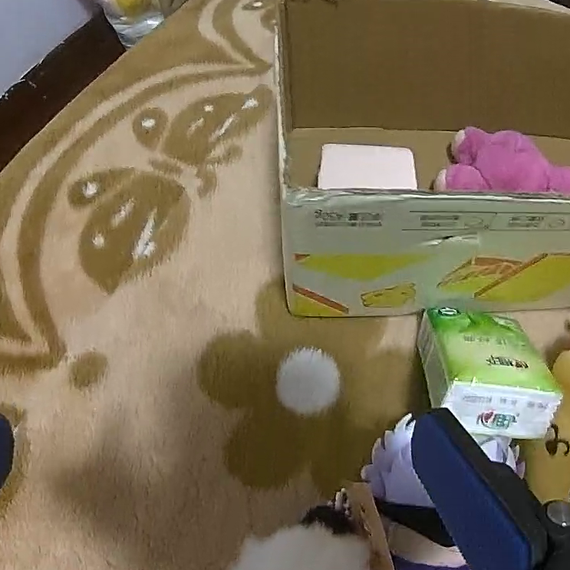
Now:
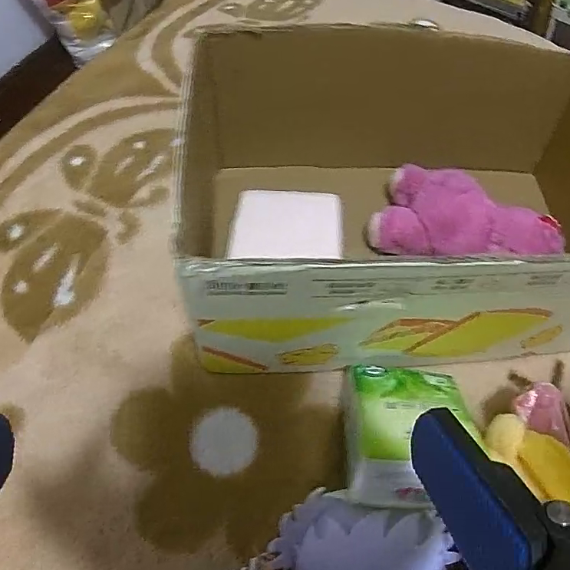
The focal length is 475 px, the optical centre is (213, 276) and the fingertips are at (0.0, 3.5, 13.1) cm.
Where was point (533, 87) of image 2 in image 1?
out of view
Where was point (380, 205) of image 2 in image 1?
[444, 164]
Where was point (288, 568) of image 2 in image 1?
[378, 495]
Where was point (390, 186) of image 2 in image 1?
[453, 147]
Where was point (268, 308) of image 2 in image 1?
[362, 242]
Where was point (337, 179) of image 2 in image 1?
[404, 139]
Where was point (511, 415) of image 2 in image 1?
out of view
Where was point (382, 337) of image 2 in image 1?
[457, 278]
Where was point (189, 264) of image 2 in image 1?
[298, 193]
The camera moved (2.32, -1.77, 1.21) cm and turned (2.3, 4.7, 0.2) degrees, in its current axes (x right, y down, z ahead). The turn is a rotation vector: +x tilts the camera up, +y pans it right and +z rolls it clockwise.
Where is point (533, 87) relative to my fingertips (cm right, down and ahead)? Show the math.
In image 1: out of view, so can't triangulate
Depth by eye ~ 22.2 cm
Right of the camera ~ 19.4 cm
Down from the camera ~ -11.5 cm
Offset = (right, down, depth) - fingertips = (19.4, -11.5, 22.2) - (0.0, 3.5, 13.1) = (19.4, -15.0, 9.1) cm
Between the fingers? no
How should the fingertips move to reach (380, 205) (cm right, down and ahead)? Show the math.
In image 1: (444, 164)
Lens distortion: too large to triangulate
Depth by eye ~ 28.1 cm
Right of the camera ~ 10.4 cm
Down from the camera ~ -4.4 cm
Offset = (right, down, depth) - fingertips = (10.4, -4.4, 28.1) - (0.0, 3.5, 13.1) = (10.4, -7.9, 15.0) cm
Between the fingers? no
